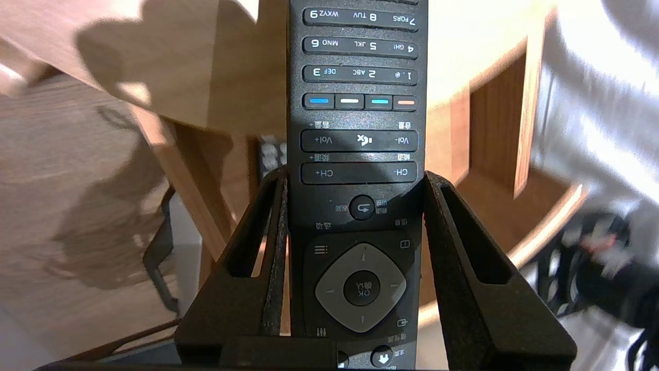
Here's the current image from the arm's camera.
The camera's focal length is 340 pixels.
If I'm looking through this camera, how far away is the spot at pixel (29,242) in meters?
0.734 meters.
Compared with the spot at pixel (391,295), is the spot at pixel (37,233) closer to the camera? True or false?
False.
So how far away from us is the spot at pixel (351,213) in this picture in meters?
0.100 meters.
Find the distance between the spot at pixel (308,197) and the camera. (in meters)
0.098 meters.
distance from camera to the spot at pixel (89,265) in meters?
0.790 meters.
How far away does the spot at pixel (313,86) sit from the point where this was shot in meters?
0.096 meters.
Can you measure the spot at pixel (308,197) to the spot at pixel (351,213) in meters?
0.014 meters.
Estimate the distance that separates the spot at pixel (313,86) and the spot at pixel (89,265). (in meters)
0.922 meters.
